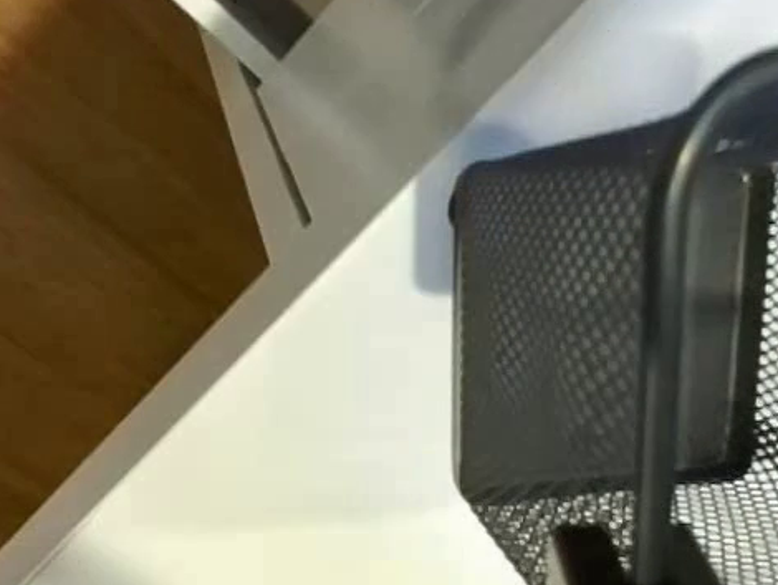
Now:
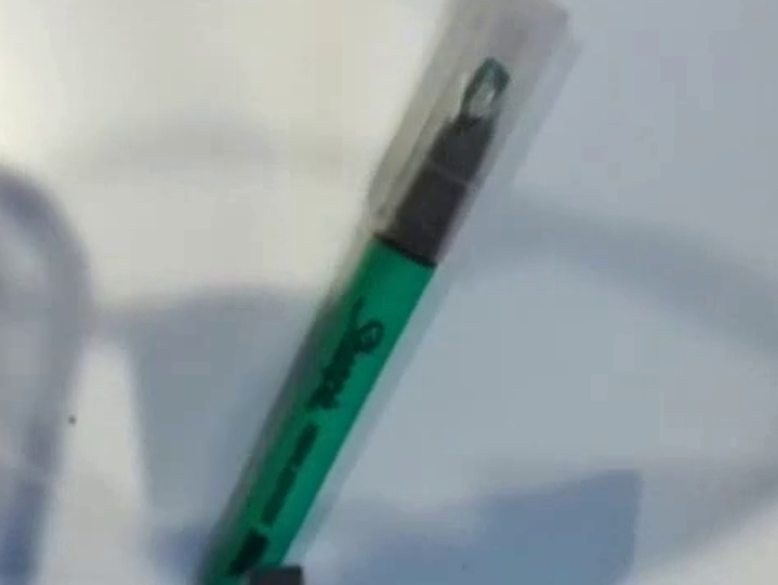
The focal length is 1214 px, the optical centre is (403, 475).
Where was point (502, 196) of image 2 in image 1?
out of view
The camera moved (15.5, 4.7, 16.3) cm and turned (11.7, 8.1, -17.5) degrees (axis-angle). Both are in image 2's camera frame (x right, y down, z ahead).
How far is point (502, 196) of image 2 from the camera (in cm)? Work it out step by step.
Same point in image 1: out of view, so can't triangulate
Depth ≈ 19.3 cm
